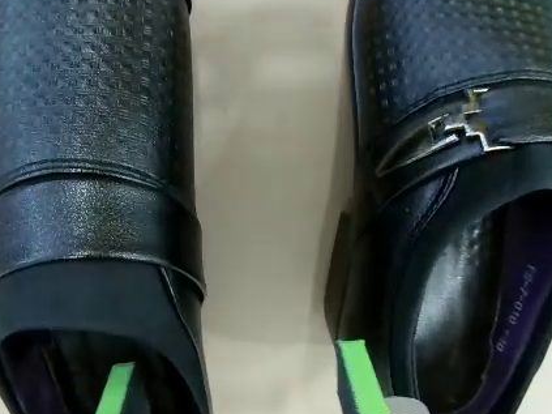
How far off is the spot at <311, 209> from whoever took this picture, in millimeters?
~216 mm.
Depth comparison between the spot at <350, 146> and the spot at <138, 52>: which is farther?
The spot at <350, 146>.
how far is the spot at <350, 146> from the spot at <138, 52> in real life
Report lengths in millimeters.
~106 mm.
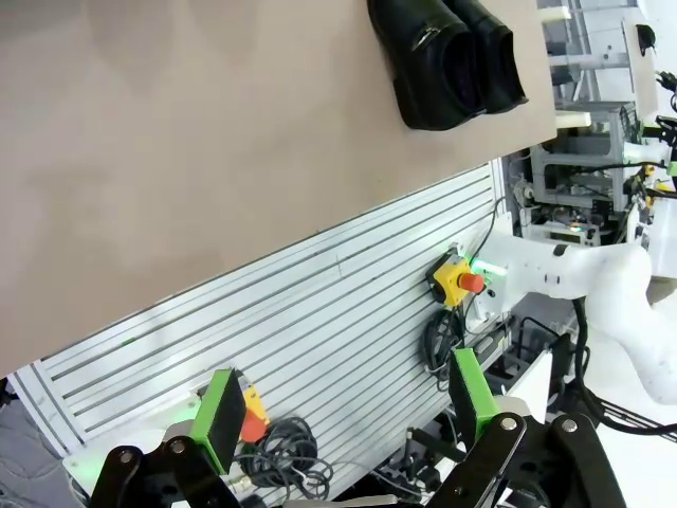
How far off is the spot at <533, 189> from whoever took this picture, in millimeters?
~2476 mm.
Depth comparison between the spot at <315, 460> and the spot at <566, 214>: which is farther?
The spot at <566, 214>.
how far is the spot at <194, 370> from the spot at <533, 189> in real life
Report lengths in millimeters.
~2601 mm.
